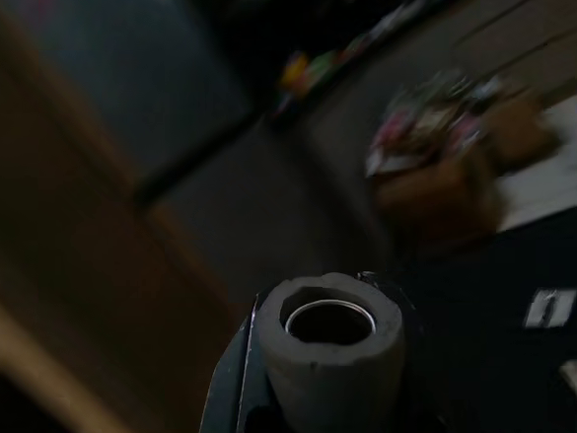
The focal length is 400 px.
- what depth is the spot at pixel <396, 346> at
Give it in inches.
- Maybe 2.6 inches.
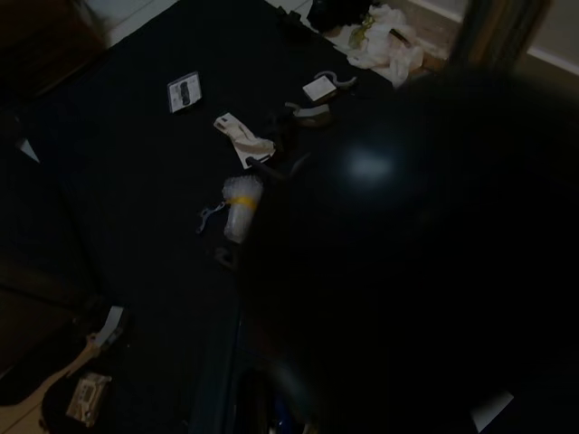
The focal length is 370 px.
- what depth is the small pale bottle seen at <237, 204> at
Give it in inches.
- Maybe 32.1 inches.
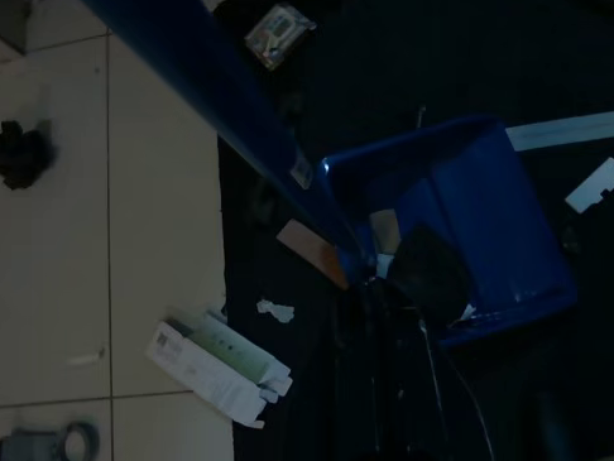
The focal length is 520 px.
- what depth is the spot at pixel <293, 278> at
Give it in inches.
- Maybe 27.7 inches.
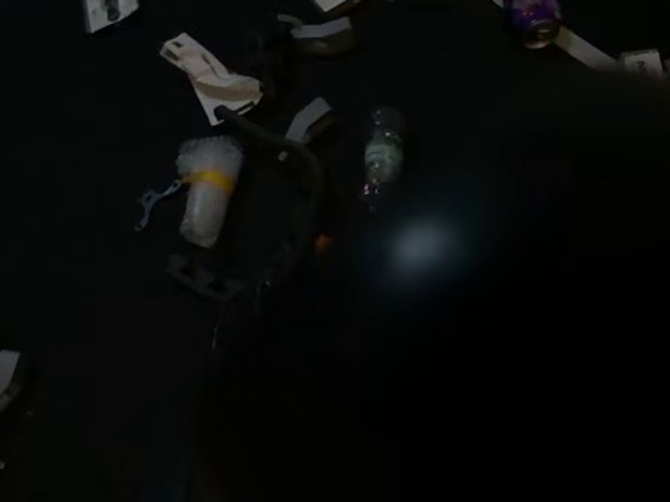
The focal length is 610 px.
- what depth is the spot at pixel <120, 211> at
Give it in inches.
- Maybe 34.2 inches.
